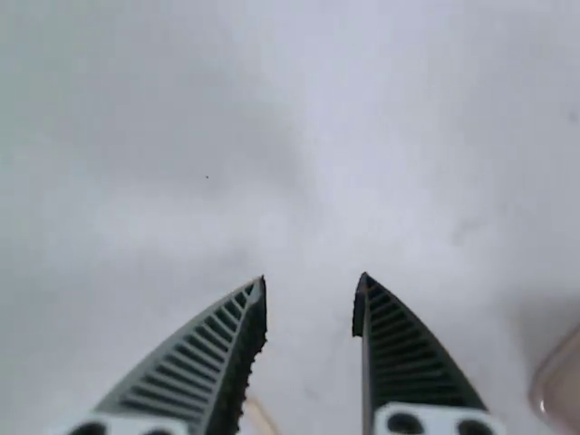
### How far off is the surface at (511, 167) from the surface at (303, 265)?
About 0.095 metres, straight-line.

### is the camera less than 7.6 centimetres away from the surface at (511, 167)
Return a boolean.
False

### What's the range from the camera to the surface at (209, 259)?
The depth is 0.163 metres.

